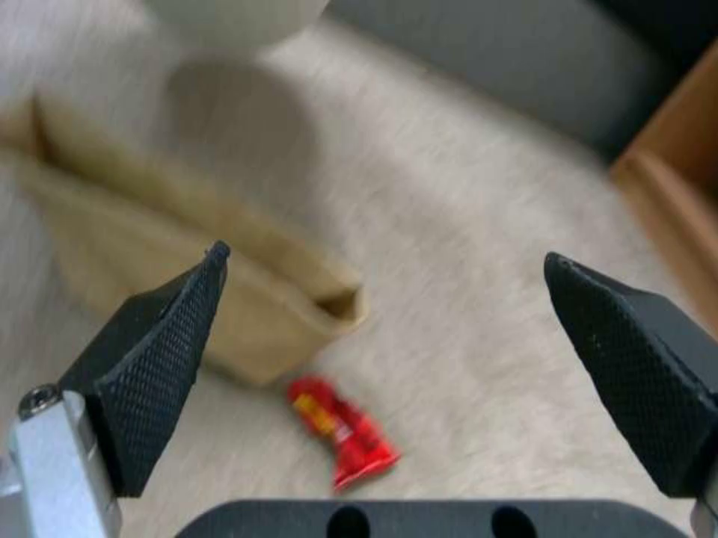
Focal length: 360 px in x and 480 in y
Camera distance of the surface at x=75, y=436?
Roughly 6.2 centimeters.
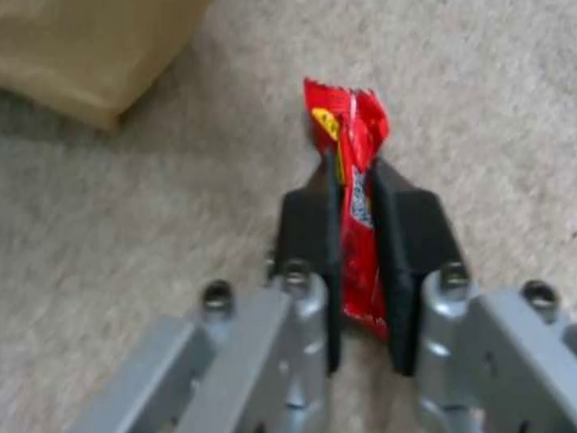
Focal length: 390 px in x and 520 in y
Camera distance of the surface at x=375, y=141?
Roughly 13.3 centimeters.
